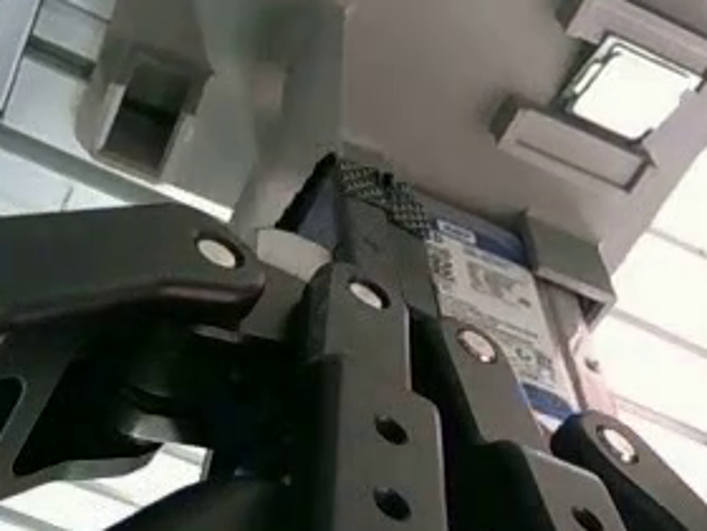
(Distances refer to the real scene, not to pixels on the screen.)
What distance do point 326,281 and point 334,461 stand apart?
41 mm

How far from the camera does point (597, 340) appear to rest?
436mm

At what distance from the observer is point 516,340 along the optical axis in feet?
1.058

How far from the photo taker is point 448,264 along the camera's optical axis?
1.130 ft

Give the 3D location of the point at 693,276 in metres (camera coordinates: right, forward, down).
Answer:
(0.139, 0.421, 0.005)

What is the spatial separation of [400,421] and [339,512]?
18 millimetres

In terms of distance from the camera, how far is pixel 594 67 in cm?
35.4

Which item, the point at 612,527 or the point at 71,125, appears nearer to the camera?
the point at 612,527

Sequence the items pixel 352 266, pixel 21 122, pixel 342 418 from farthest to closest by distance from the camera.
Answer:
1. pixel 21 122
2. pixel 352 266
3. pixel 342 418

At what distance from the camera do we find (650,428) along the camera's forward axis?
46.4 centimetres

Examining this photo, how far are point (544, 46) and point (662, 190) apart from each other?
77 mm

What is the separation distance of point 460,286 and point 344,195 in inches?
7.30

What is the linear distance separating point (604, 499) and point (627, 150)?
0.290 metres

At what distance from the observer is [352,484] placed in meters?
0.083

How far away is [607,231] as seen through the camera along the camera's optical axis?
399mm

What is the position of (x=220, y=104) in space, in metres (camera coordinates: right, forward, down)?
(-0.049, 0.370, -0.059)

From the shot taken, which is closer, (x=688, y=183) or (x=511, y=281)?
(x=511, y=281)

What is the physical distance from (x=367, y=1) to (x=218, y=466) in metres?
0.265

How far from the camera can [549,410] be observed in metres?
0.297

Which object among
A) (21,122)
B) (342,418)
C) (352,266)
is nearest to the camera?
(342,418)

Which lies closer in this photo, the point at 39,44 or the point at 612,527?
the point at 612,527

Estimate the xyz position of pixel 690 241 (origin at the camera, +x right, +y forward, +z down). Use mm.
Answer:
(135, 412, -10)

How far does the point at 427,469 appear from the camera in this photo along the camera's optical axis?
0.091 m
